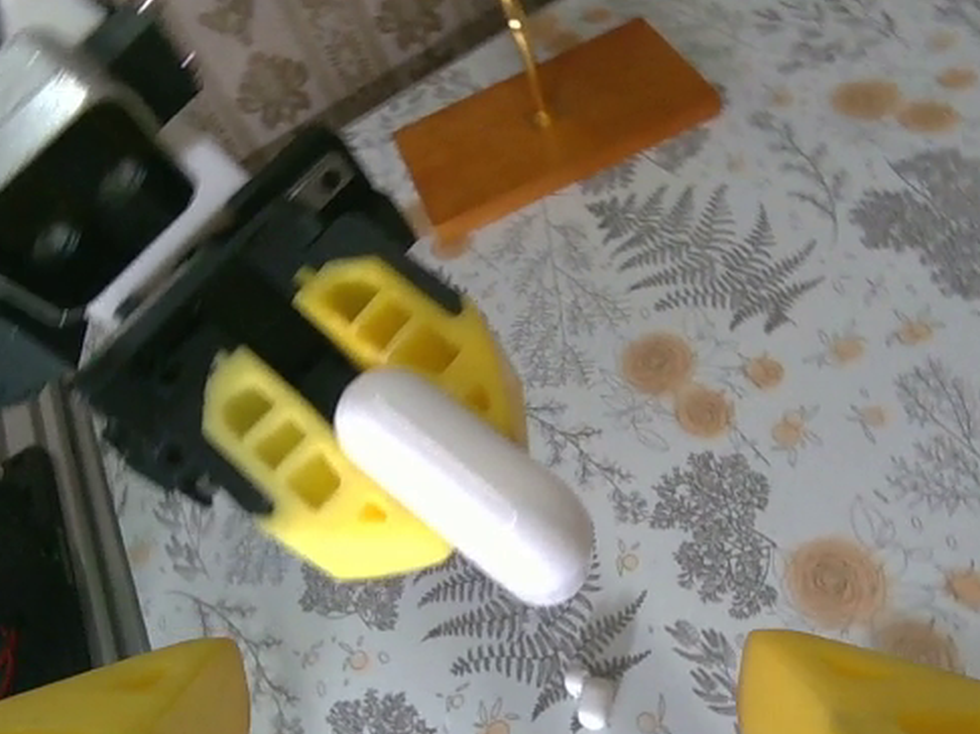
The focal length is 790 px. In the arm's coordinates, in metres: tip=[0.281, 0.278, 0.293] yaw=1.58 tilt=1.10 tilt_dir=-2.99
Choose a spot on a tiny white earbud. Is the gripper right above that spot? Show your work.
Tiny white earbud: pixel (593, 700)
Spot straight below the gripper: below the image
Gap right in the image ≈ -0.026 m
Gap up in the image ≈ 0.062 m
Image right, in the arm's axes = (cos(yaw), sin(yaw)) = (cos(1.58), sin(1.58)) = (-0.009, 1.000)
Image up, in the arm's axes = (-sin(yaw), cos(yaw)) = (-1.000, -0.009)
Move = gap right · image right + gap up · image up = -0.026 · (-0.009, 1.000) + 0.062 · (-1.000, -0.009) = (-0.062, -0.027) m
New position = tip + move = (0.281, 0.278) + (-0.062, -0.027) = (0.219, 0.251) m
Length of the move = √((-0.062)² + (-0.027)²) = 0.068 m
Lined up (within 0.02 m)? 0.068 ≥ 0.02, so no
